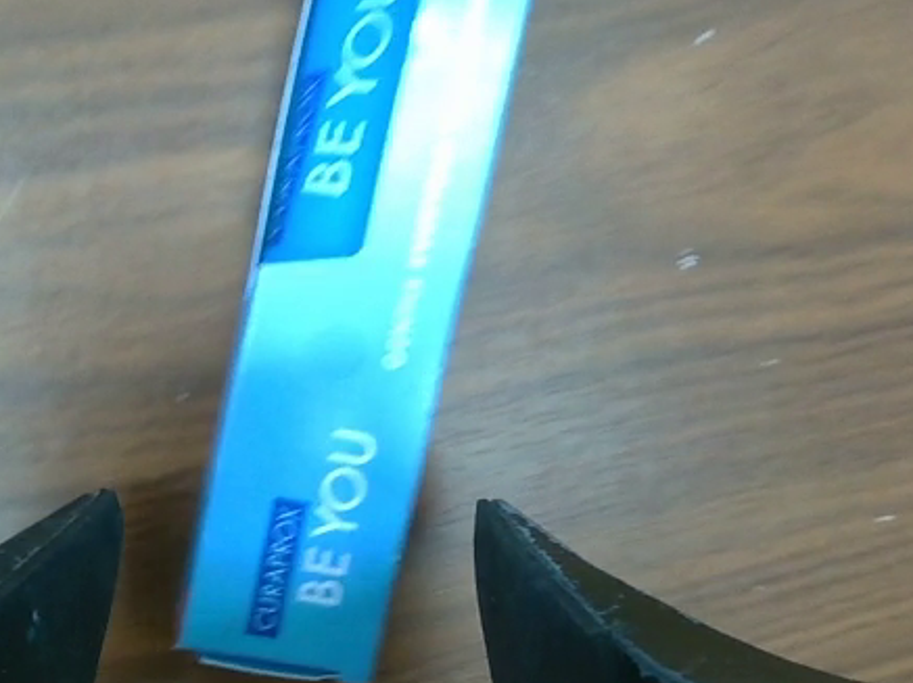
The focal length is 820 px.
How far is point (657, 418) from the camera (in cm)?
17.6
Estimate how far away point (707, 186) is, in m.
0.173
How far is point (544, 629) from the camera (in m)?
0.100
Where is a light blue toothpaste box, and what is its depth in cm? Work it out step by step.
Location: (337, 360)
Opposite edges: (256, 242), (462, 290)
Apparent size = sqrt((462 - 256)**2 + (290 - 242)**2) = 212 px
Real size ~ 3.4 cm
Distance = focal length * real size / apparent size = 820 * 3.4 / 212 = 13.2 cm
